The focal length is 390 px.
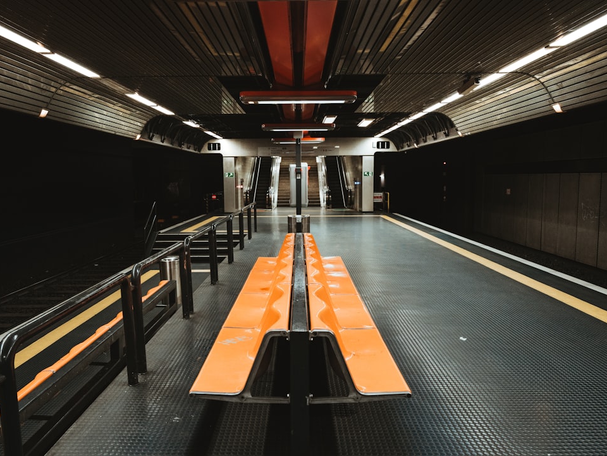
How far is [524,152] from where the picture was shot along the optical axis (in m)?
9.34

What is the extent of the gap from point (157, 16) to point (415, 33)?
280 cm

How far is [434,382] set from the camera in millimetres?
2342

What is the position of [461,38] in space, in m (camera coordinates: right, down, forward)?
(1.82, -2.19, 4.51)

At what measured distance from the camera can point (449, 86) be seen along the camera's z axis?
6.97 m

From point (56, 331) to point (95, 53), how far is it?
10.8ft

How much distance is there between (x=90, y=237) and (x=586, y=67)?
31.8 ft

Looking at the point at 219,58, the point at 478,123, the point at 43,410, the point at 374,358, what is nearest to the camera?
the point at 374,358

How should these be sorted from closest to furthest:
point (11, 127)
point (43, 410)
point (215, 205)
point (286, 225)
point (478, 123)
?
point (43, 410)
point (11, 127)
point (478, 123)
point (286, 225)
point (215, 205)

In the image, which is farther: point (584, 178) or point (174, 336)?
point (584, 178)

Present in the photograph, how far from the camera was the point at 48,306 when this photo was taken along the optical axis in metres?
6.09

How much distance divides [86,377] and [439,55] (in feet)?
17.5

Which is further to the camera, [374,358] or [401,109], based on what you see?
[401,109]

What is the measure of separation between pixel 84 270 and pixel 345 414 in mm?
7990

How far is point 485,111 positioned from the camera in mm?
8190

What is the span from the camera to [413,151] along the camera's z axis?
1574cm

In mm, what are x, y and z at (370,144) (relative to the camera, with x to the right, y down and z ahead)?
(2450, -3054, 14186)

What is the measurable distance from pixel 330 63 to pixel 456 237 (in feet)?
15.1

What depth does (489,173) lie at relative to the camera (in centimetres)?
1117

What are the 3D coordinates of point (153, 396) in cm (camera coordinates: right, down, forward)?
(-83, 93, 214)

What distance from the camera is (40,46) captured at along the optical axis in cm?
398

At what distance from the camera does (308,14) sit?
3356 millimetres

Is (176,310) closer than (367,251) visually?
Yes
